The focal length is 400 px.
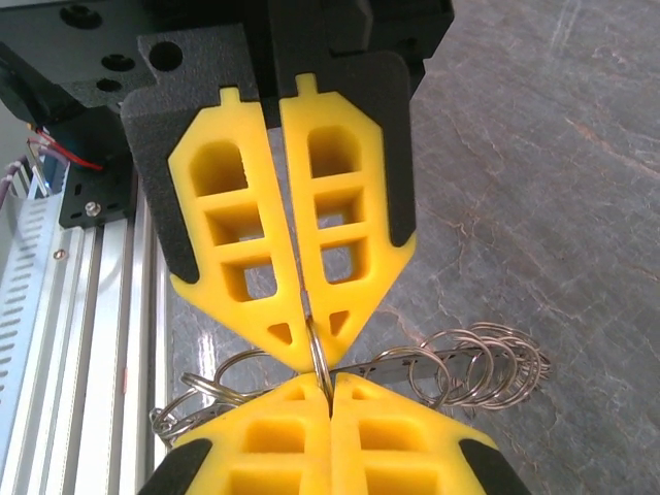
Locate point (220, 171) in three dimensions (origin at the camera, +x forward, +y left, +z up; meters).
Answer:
(0.091, 0.026, 0.016)

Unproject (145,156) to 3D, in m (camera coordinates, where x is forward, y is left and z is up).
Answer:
(0.080, 0.037, 0.017)

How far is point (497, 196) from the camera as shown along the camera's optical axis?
341mm

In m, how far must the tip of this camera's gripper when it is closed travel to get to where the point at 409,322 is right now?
0.203

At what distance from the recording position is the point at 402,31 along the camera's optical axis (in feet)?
0.357

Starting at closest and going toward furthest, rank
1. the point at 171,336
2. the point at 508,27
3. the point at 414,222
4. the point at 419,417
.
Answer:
the point at 419,417
the point at 414,222
the point at 171,336
the point at 508,27

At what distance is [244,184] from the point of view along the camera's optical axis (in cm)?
9.9

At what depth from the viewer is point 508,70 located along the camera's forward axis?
0.434 meters

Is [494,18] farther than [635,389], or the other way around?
[494,18]

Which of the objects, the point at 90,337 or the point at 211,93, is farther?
the point at 90,337

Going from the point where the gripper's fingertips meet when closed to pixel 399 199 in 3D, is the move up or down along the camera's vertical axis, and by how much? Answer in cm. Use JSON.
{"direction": "up", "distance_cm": 4.5}

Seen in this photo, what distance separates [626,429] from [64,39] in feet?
1.028

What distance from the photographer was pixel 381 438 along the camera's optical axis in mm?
72

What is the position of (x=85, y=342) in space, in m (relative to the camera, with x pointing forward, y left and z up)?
(0.310, 0.193, -0.077)

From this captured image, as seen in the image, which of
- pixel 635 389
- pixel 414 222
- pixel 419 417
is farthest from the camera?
pixel 635 389

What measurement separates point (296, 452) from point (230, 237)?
49 mm

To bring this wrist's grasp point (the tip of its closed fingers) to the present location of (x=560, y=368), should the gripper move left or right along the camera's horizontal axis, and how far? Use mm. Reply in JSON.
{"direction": "right", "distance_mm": 146}

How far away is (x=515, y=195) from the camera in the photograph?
0.340 meters

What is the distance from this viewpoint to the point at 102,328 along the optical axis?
0.315 m

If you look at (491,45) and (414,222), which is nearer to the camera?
(414,222)

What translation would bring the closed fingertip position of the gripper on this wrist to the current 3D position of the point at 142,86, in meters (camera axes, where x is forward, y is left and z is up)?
(0.007, 0.048, 0.075)

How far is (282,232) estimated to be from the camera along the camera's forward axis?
0.086 meters

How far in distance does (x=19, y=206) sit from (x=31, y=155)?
5.4 cm

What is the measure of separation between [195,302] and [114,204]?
343 mm

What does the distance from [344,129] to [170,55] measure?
0.038 metres

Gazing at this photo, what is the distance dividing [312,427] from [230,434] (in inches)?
0.53

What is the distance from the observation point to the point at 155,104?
0.078 metres
